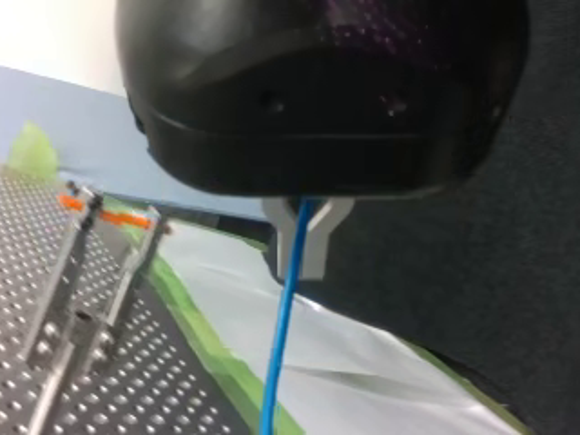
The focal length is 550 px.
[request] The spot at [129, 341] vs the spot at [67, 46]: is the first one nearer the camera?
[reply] yep
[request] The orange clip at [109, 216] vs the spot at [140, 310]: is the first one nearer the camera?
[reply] yep
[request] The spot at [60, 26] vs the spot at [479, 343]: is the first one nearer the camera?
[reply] nope
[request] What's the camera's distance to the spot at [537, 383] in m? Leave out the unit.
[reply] 0.690
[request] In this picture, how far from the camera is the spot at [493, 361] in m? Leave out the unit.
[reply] 0.768
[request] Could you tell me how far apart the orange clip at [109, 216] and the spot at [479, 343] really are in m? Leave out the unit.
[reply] 0.712
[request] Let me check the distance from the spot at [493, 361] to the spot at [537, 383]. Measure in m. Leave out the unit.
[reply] 0.082
